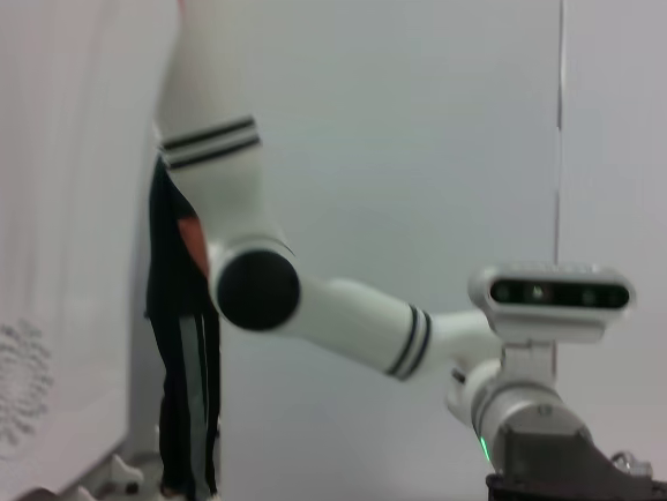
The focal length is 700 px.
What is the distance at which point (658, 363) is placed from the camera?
2.693 feet

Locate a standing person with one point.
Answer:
(181, 361)

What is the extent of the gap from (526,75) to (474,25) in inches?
3.26

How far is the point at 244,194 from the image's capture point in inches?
21.08

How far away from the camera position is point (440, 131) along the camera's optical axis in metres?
0.824

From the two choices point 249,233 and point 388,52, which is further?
point 388,52

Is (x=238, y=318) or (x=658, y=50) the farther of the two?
(x=658, y=50)

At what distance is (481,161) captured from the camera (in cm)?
82.2

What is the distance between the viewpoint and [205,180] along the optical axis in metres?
0.526

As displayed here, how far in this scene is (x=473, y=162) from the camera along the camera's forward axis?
823 mm

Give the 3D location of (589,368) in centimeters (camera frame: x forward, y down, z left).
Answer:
(82.9, 14.1, -30.4)

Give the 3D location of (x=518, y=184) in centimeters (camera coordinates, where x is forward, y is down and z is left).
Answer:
(82.0, -7.8, -21.7)

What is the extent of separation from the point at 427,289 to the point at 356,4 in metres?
0.345

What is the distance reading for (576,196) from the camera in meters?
0.817

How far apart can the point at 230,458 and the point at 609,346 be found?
48.2 cm

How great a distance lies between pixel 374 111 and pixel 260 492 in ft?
1.614

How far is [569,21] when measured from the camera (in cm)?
80.0
